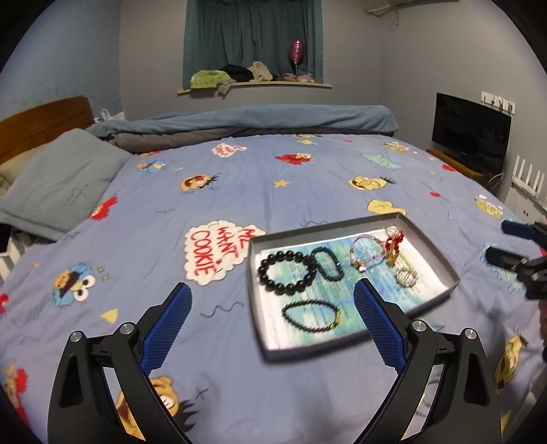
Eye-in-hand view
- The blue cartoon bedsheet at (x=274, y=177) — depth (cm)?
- 59.4 cm.
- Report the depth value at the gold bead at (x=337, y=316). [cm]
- 24.3 cm.
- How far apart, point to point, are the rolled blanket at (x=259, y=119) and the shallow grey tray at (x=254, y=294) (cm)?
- 98.0 cm.
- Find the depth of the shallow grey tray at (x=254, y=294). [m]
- 0.256 m.
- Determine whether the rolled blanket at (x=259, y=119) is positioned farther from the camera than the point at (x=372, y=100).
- No.
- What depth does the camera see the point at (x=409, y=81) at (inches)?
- 55.2 in.
